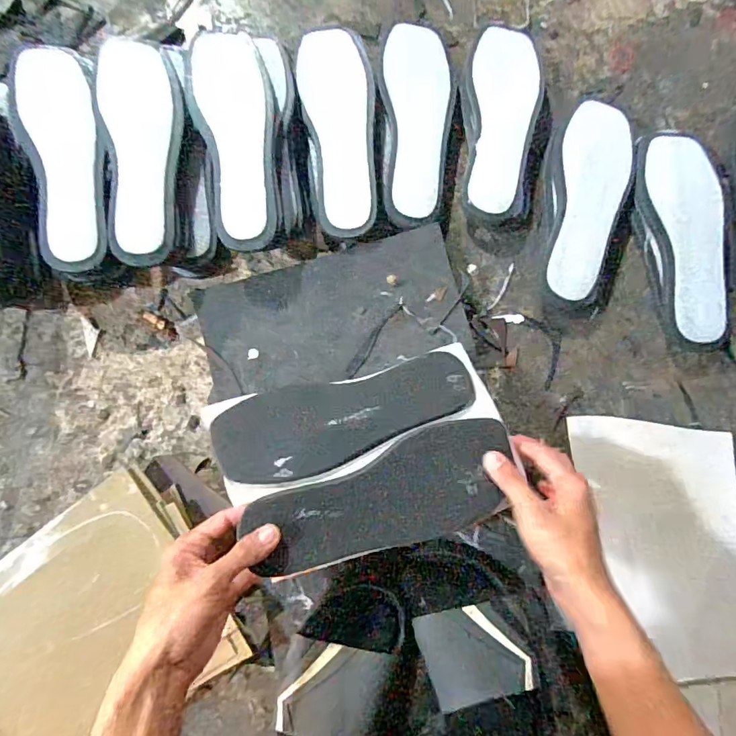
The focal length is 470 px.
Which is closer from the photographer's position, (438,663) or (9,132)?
(438,663)

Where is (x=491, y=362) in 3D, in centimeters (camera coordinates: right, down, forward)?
(13.9, -0.6, 52.9)

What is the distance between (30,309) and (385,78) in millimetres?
482

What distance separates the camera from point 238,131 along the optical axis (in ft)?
1.66

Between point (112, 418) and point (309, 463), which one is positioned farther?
point (112, 418)

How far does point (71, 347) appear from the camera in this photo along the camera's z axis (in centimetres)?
54.2

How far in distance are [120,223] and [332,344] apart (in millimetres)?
258

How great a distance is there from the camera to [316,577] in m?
0.50

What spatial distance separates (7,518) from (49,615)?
120 millimetres

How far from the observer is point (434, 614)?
1.491ft

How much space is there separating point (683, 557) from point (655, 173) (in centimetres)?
42.0

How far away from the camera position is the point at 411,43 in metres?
0.56

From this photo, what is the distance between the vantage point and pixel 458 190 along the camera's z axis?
0.54m

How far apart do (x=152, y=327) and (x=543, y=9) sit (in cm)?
62.8

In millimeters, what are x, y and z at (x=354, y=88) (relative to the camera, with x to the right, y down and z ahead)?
(-15, -314, 531)

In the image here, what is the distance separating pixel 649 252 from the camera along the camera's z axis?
533 millimetres

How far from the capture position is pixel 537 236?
54.0 cm

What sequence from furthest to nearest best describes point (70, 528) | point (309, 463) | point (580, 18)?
point (580, 18)
point (70, 528)
point (309, 463)

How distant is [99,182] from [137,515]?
35.1cm

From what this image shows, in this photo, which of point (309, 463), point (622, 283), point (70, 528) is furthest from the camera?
point (622, 283)

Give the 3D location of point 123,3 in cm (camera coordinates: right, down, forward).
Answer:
(-30.8, -45.9, 59.5)

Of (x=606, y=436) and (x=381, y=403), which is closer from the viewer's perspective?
(x=381, y=403)

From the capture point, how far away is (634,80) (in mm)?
578
